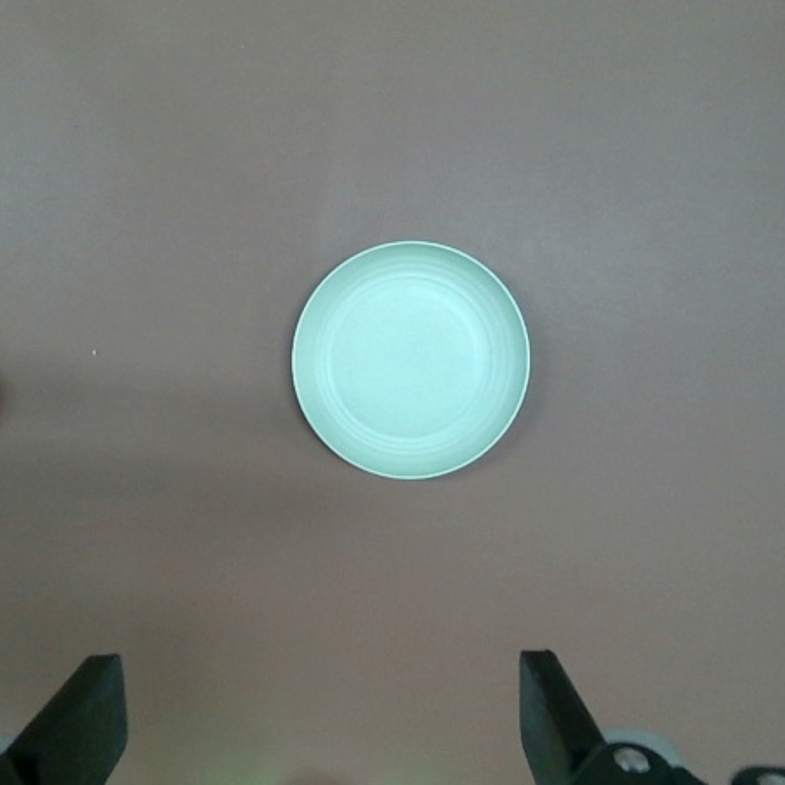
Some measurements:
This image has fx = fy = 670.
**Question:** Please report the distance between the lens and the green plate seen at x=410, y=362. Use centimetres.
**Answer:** 64.8 cm

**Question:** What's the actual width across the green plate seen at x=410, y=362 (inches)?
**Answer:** 8.9 in

